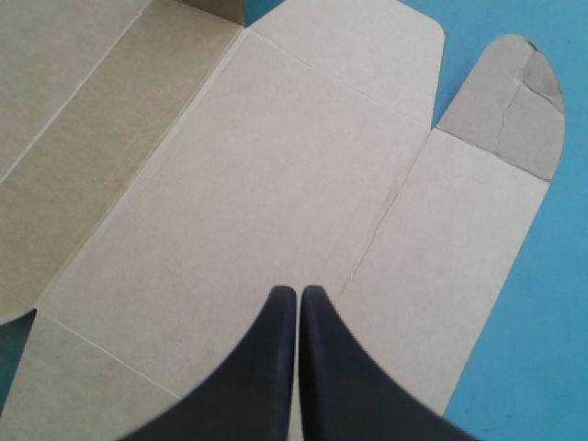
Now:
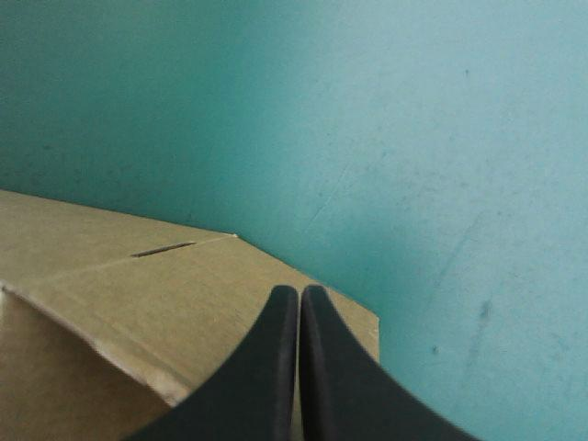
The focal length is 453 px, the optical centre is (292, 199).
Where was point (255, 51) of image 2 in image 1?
out of view
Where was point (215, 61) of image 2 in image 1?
out of view
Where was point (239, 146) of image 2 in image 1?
out of view
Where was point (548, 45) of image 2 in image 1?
out of view
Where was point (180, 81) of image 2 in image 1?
out of view
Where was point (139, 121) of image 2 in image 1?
out of view
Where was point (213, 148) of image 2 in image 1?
out of view
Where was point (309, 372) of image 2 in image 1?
on the gripper
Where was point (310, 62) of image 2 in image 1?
out of view
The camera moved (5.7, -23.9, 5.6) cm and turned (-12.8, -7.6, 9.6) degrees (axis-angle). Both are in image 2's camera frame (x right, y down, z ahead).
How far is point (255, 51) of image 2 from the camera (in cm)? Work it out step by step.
In image 1: out of view, so can't triangulate
Estimated depth ≈ 30.4 cm
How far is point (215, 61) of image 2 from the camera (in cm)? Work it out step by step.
In image 1: out of view, so can't triangulate
Estimated depth ≈ 30.9 cm
